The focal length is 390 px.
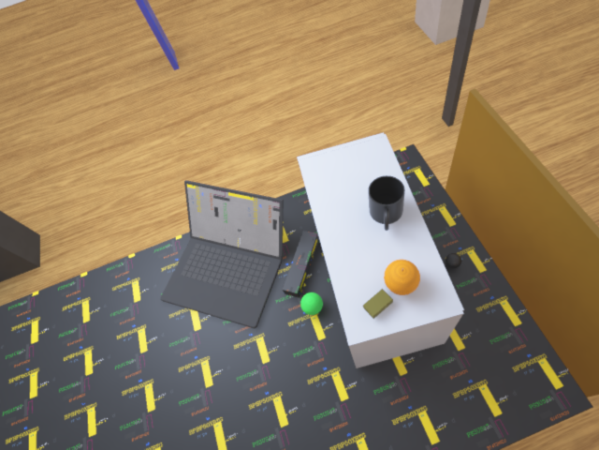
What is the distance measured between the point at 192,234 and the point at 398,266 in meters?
0.745

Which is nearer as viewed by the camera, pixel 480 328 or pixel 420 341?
pixel 420 341

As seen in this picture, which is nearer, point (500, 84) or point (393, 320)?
point (393, 320)

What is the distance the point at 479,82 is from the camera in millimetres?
2545

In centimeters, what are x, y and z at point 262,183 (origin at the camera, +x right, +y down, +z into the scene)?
(-23.0, -26.1, 245.8)

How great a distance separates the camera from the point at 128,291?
1.241 metres

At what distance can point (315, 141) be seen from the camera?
2549mm

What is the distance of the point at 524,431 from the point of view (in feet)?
2.836

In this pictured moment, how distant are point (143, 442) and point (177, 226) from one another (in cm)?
154.2

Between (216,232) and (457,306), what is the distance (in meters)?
0.752

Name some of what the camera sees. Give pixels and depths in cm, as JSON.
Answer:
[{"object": "box", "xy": [300, 264], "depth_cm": 113.0}, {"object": "laptop", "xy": [228, 254], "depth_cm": 122.3}, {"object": "block", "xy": [377, 304], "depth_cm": 78.0}, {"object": "ball", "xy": [312, 304], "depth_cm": 104.7}]

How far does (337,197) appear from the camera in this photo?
3.106ft

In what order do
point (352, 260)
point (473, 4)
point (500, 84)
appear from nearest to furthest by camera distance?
point (352, 260)
point (473, 4)
point (500, 84)

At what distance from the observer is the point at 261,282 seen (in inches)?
45.51

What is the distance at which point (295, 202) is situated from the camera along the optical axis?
50.79 inches

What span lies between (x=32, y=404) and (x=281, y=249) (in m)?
0.808

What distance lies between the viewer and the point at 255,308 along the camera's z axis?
1.120 m

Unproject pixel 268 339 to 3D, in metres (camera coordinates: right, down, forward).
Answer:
(-0.086, 0.318, 1.082)
